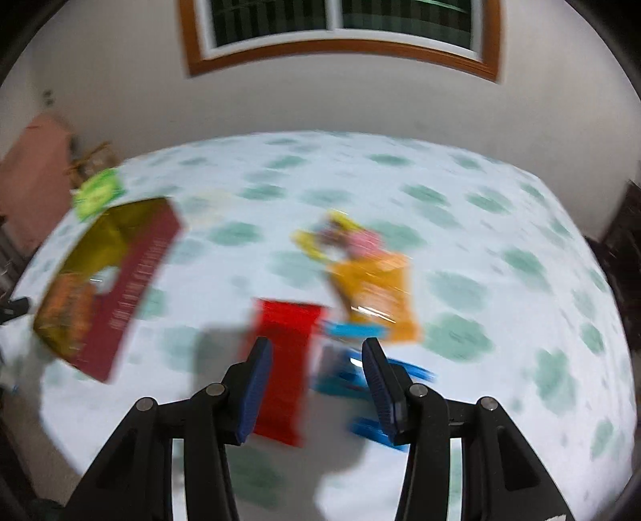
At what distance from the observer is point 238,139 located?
0.519 meters

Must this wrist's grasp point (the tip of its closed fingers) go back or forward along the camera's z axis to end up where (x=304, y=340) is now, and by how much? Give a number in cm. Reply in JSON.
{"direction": "forward", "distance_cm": 5.2}

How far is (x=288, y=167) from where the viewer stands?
386 millimetres

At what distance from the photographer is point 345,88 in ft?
2.863

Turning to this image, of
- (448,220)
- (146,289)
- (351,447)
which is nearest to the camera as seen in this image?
(351,447)

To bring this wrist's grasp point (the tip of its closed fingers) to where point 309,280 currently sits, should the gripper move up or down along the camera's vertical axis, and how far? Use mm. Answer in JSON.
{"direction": "up", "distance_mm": 34}

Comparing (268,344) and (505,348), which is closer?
(268,344)

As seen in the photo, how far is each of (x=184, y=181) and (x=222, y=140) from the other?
0.213 metres

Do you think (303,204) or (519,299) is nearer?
(519,299)

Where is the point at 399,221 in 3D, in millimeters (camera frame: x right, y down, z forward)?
(102, -68, 283)

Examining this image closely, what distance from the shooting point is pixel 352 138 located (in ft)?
1.523

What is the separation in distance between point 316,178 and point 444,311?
10.40 inches

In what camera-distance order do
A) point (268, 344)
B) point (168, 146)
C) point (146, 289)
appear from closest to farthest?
point (268, 344), point (146, 289), point (168, 146)

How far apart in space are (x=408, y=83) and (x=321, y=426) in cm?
122.8

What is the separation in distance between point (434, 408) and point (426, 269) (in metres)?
0.195

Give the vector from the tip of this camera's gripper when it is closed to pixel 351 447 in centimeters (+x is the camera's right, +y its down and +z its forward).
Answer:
(2.4, 8.2, 1.2)

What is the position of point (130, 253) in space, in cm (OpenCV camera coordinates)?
(-19.2, -2.4, 20.2)

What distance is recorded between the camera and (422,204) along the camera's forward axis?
0.999 feet

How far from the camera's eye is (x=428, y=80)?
747mm

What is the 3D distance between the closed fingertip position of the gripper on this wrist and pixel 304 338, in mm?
55

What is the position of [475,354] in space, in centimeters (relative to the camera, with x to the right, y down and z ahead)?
(14.0, 6.7, 17.5)

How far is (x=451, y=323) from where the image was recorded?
0.196m

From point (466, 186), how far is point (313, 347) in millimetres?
361

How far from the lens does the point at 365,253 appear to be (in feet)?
0.723

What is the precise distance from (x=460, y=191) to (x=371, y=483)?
0.397m

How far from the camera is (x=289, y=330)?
7.41 inches

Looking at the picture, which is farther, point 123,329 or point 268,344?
point 123,329
